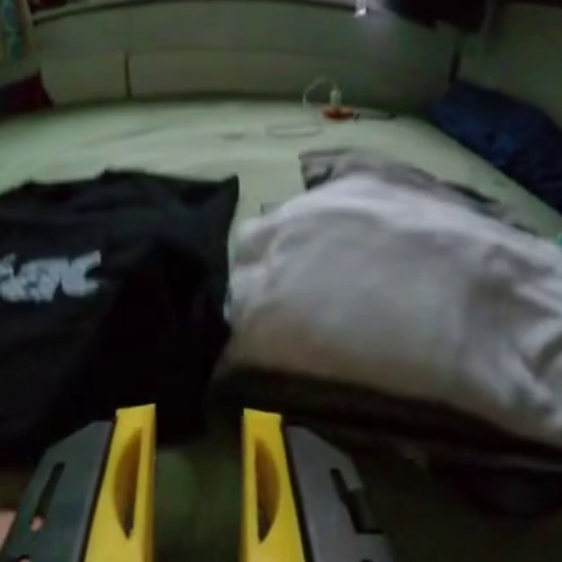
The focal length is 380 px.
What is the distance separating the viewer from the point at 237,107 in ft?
4.628

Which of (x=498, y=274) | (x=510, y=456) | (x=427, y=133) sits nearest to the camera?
(x=510, y=456)

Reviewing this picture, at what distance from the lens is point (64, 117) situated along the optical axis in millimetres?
1367

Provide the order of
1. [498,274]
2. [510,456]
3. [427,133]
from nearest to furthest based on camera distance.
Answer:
[510,456] → [498,274] → [427,133]

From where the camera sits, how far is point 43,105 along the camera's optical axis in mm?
1599

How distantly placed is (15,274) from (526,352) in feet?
1.856

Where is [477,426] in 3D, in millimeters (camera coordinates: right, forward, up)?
(139, 231, -87)

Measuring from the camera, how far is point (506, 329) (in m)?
0.265

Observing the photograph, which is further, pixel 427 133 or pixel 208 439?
pixel 427 133

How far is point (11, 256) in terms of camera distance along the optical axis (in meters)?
0.472

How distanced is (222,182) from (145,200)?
5.14 inches

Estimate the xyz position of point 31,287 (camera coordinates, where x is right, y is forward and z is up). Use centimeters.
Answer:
(-30.6, 41.2, 1.3)

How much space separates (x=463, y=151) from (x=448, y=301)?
47.99 inches

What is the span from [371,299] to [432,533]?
0.181 m

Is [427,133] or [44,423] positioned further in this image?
[427,133]

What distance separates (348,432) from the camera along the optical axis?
0.235m

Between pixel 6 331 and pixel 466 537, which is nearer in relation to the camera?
pixel 466 537

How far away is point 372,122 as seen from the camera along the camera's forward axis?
1372 mm

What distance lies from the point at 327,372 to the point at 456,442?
0.335ft

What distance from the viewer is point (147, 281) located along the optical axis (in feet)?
0.902

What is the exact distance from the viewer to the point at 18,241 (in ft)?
1.648

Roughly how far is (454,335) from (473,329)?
20mm

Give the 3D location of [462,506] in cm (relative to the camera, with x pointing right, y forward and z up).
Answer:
(15.1, 24.3, -15.8)
